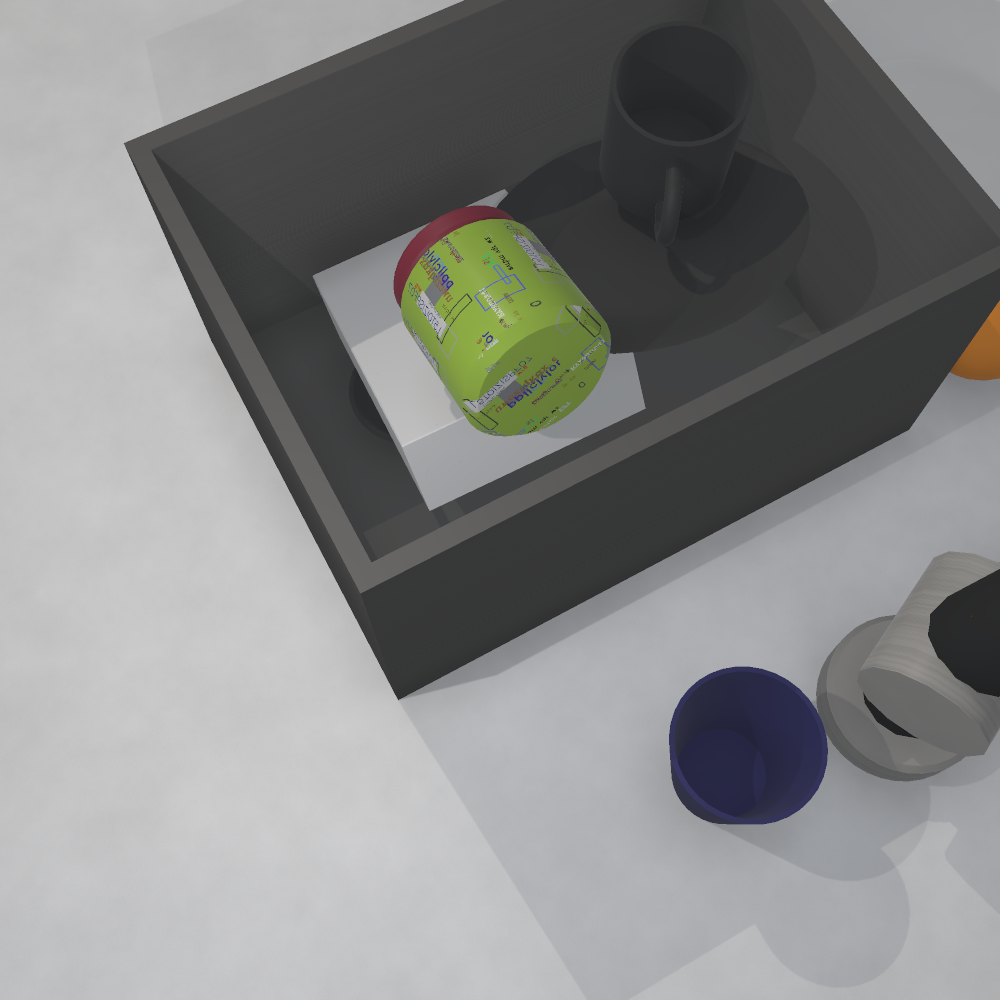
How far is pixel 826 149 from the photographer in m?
0.77

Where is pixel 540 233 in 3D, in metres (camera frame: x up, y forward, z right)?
(0.169, 0.777, 0.026)

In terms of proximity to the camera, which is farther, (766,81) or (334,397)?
(334,397)

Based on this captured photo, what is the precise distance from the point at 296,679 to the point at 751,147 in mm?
444

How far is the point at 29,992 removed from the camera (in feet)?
2.36

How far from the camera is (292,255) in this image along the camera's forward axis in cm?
82.8

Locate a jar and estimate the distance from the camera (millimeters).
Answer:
(500, 321), 607 millimeters

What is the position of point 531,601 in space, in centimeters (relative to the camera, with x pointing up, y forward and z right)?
(-6.2, 74.4, 1.9)

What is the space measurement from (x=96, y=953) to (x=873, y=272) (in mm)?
636

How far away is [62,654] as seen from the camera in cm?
79.7

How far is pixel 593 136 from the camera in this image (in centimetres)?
88.7

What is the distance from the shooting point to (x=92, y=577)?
2.682 feet

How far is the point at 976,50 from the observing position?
3.192 ft

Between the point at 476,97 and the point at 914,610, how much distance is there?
41.5 cm

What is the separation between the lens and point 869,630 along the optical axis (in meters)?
0.77

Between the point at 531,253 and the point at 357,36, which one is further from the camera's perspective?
the point at 357,36

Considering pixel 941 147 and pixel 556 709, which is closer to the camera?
pixel 941 147

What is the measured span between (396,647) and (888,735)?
11.95 inches
